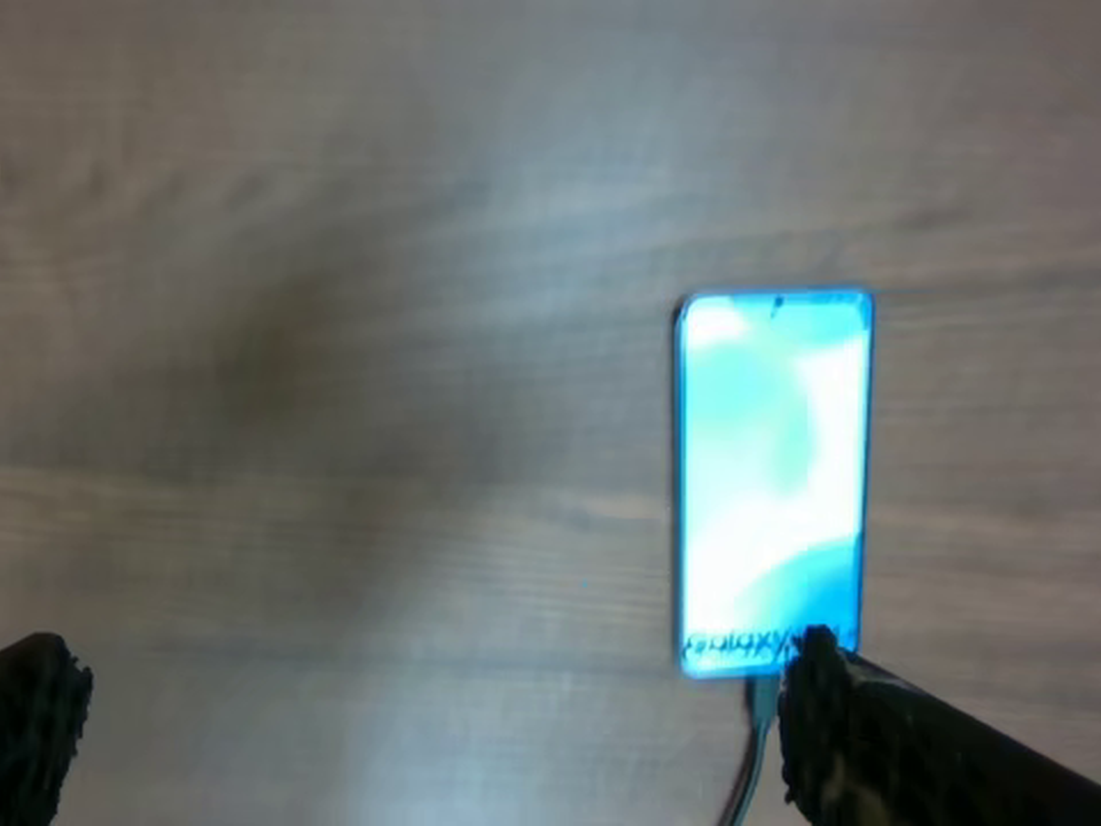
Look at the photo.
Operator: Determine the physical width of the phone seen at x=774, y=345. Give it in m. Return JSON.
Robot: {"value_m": 0.076}
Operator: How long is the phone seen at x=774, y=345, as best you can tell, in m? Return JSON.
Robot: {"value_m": 0.156}
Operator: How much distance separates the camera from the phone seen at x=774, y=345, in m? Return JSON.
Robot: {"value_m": 0.287}
